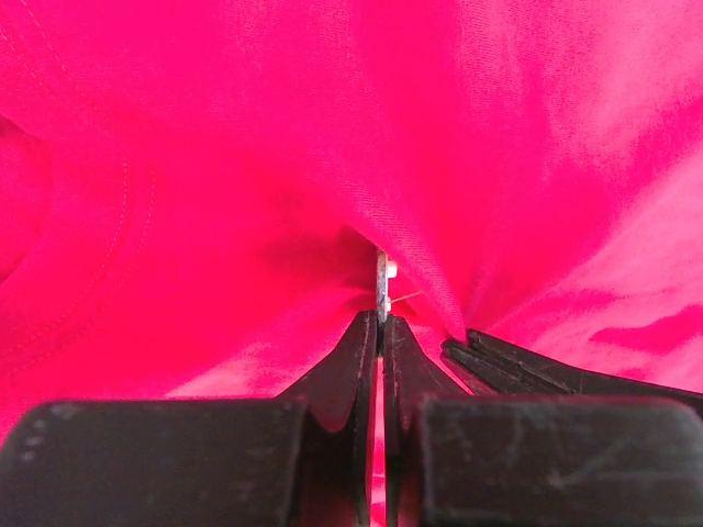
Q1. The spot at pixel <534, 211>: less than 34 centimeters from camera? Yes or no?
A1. Yes

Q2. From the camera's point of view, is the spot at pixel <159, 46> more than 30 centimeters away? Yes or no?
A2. No

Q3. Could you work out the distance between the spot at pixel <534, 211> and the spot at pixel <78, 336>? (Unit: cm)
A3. roughly 16.3 centimeters

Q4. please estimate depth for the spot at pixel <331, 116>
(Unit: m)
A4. That's 0.141 meters.

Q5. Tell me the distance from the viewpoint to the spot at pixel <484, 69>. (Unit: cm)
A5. It's about 14.8 centimeters away.

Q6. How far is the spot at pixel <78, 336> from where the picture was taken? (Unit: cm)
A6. It's roughly 15.0 centimeters from the lens.

